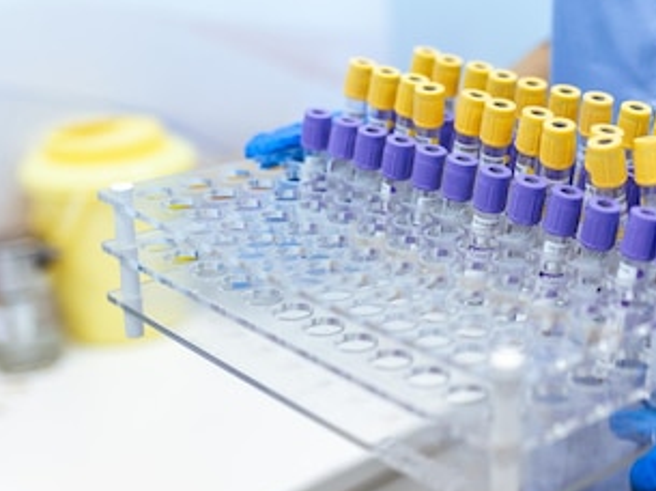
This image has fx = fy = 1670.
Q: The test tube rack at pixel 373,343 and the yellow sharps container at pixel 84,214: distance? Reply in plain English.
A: The test tube rack at pixel 373,343 and the yellow sharps container at pixel 84,214 are 590 millimetres apart.
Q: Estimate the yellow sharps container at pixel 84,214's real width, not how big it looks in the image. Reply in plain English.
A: The span of the yellow sharps container at pixel 84,214 from edge to edge is 185 millimetres.
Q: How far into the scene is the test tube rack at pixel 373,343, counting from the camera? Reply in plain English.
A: As far as I can tell, the test tube rack at pixel 373,343 is 887 millimetres from the camera.
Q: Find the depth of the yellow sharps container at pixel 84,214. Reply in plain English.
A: The yellow sharps container at pixel 84,214 appears at a camera distance of 1394 millimetres.
